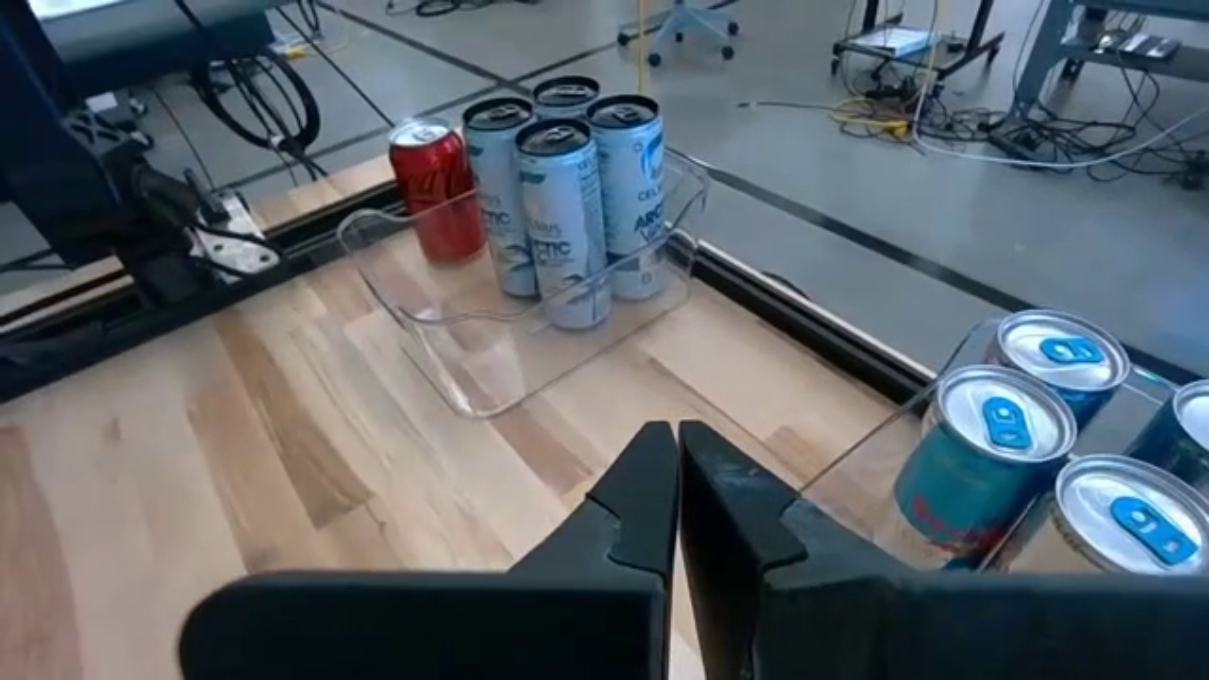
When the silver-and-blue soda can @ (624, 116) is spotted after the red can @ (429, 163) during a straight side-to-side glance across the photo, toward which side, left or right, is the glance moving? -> right
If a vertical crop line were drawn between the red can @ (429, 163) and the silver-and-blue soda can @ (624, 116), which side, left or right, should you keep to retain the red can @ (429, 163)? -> left
